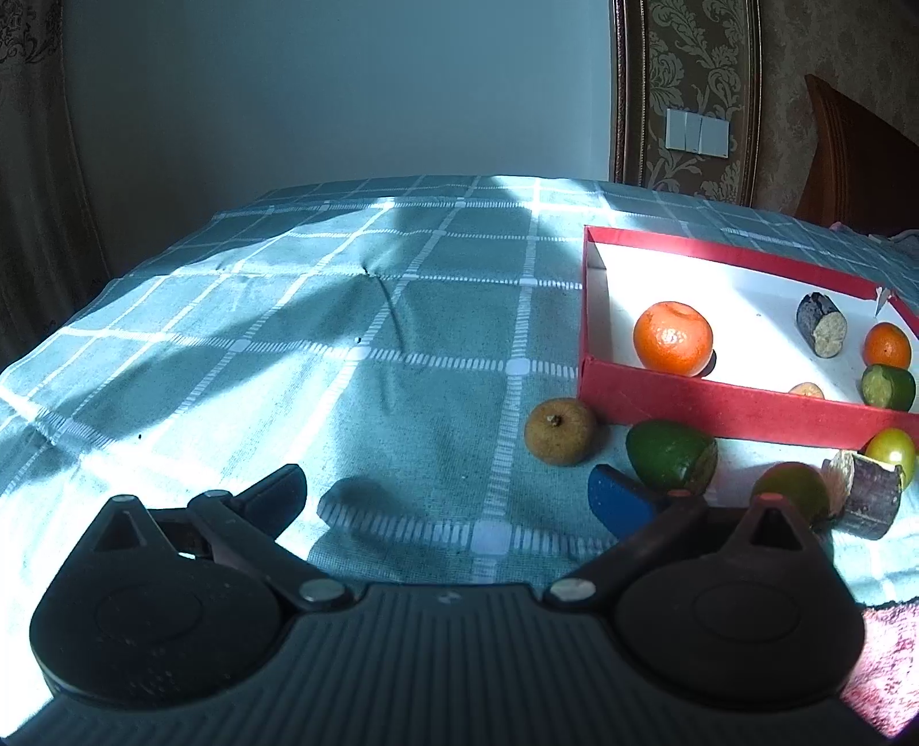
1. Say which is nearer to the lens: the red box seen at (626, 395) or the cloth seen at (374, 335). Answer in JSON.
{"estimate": "red box"}
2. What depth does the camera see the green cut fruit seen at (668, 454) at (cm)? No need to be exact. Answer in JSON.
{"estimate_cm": 14}
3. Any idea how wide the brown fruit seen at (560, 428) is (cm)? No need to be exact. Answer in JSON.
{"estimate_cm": 3}
